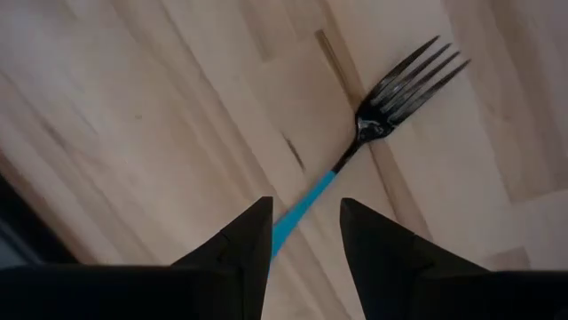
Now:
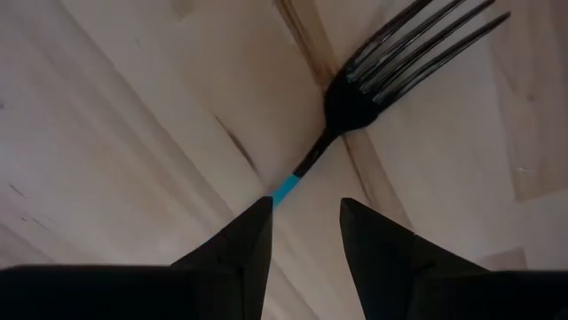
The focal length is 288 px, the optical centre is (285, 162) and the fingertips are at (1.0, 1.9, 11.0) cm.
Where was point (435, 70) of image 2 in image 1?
[430, 97]
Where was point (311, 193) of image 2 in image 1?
[344, 189]
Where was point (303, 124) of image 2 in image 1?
[339, 133]
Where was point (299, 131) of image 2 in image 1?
[336, 139]
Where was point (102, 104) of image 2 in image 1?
[204, 119]
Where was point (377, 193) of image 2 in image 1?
[396, 192]
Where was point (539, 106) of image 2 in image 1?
[514, 125]
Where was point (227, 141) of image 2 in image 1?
[285, 147]
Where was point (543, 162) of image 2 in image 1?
[526, 171]
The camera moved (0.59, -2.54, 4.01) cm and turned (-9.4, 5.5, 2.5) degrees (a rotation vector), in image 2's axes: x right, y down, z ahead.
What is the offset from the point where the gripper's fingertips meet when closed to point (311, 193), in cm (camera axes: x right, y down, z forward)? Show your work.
Same point in image 1: (344, 189)
Lens distortion: small
Without the rotation = (344, 189) rotated by (9.4, -5.5, -2.5) degrees = (316, 140)
Shift in y = 140 - 193 = -53 px
Pixels from centre = 140 - 162 = -22 px
Depth = (focal length * move down - pixels from centre * move ahead) / shift = (288 * (-2.54) - (-22) * 4.01) / (-53) = (-731.52 - (-88.22)) / (-53) = -643.3 / (-53) = 12.1 cm
Right of the camera = (x - centre x) * depth / focal length = (311 - 285) * 12.1 / 288 = 1.1 cm
Down from the camera = (y - centre y) * depth / focal length = (193 - 162) * 12.1 / 288 = 1.3 cm
Offset = (right, down, depth) - fingertips = (1.1, 1.3, 12.1) - (1.0, 1.9, 11.0) = (0.1, -0.6, 1.1) cm
Is that point where the fingertips would close? maybe
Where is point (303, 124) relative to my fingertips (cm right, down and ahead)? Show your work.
Same point in image 1: (339, 133)
Lens distortion: small
Without the rotation = (339, 133) rotated by (9.4, -5.5, -2.5) degrees = (310, 83)
Shift in y = 83 - 124 = -41 px
Pixels from centre = 83 - 162 = -79 px
Depth = (focal length * move down - pixels from centre * move ahead) / shift = (288 * (-2.54) - (-79) * 4.01) / (-41) = (-731.52 - (-316.79)) / (-41) = -414.73 / (-41) = 10.1 cm
Right of the camera = (x - centre x) * depth / focal length = (303 - 285) * 10.1 / 288 = 0.6 cm
Down from the camera = (y - centre y) * depth / focal length = (124 - 162) * 10.1 / 288 = -1.3 cm
Offset = (right, down, depth) - fingertips = (0.6, -1.3, 10.1) - (1.0, 1.9, 11.0) = (-0.4, -3.2, -0.9) cm
Is that point where the fingertips would close? no
